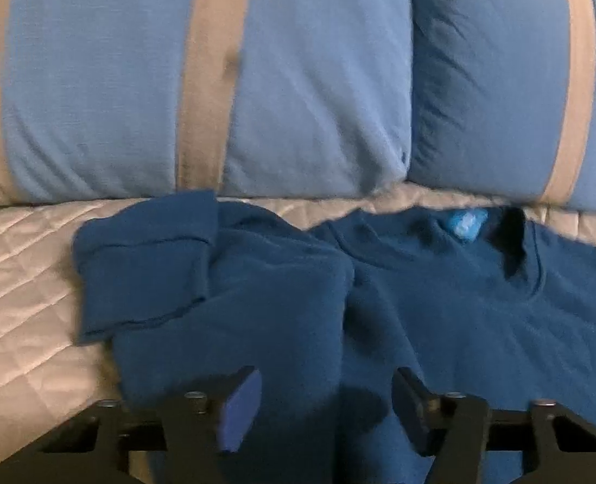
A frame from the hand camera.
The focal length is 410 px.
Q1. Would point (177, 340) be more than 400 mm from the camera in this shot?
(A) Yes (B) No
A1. B

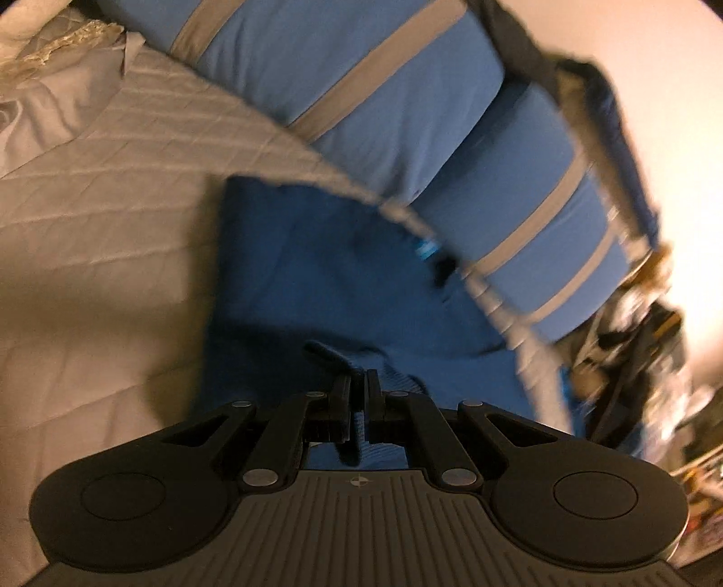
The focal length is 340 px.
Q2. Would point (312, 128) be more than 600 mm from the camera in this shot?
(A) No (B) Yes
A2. A

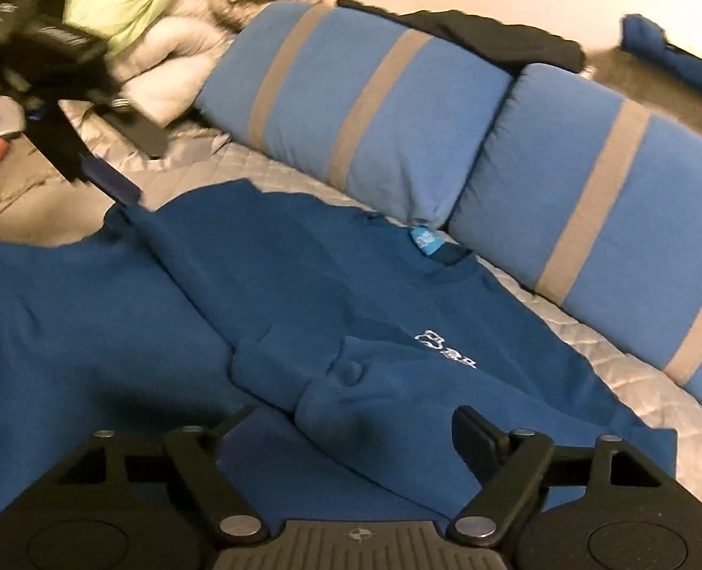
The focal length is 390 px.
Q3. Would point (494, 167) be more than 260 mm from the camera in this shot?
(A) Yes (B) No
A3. A

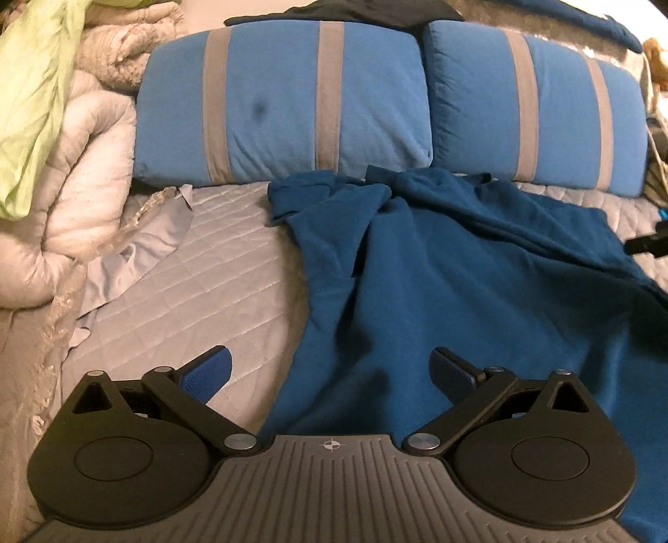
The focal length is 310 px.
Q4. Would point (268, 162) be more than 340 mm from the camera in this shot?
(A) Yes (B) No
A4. A

